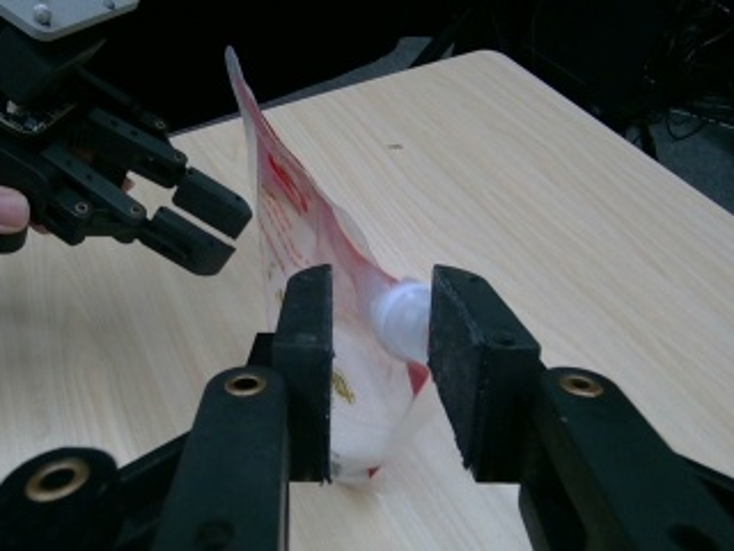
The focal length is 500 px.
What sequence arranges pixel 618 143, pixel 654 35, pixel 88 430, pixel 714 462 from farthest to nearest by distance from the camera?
pixel 654 35, pixel 618 143, pixel 714 462, pixel 88 430

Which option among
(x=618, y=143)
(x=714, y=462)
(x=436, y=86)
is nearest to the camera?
(x=714, y=462)

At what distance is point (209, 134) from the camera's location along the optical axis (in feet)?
1.53

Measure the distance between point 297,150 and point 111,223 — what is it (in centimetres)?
27.6

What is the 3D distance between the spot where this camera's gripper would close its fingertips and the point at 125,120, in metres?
0.20

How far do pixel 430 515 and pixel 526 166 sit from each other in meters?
0.33

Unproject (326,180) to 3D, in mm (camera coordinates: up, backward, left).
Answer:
(85, -443, 36)

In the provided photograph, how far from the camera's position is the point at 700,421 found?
33.2 centimetres

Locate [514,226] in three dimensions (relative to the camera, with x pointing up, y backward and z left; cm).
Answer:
(4.1, -42.5, -12.3)

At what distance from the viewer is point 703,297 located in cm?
39.7

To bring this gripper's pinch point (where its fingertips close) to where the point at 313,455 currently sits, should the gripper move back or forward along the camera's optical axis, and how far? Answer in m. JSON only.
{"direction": "back", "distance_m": 0.036}

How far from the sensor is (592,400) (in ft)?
0.22

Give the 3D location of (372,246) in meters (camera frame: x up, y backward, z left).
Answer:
(0.023, -0.401, -0.004)

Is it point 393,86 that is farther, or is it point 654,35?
point 654,35

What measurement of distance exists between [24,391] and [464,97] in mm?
476

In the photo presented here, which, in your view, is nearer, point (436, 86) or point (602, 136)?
point (602, 136)

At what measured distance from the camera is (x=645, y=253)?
420mm

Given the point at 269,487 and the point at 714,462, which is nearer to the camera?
the point at 269,487

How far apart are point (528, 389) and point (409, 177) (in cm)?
39.0

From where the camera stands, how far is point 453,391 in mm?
89

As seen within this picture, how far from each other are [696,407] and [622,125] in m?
1.34

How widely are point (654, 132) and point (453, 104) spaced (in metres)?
1.35

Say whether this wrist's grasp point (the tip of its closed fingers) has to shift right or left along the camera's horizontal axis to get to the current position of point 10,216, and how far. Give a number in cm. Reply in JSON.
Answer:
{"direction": "left", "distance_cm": 14.8}

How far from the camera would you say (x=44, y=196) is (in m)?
0.20

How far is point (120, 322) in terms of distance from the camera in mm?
337

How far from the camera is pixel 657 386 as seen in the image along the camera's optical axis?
345 millimetres

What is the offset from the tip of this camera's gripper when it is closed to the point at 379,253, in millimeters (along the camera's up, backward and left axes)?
(24, -284, -7)
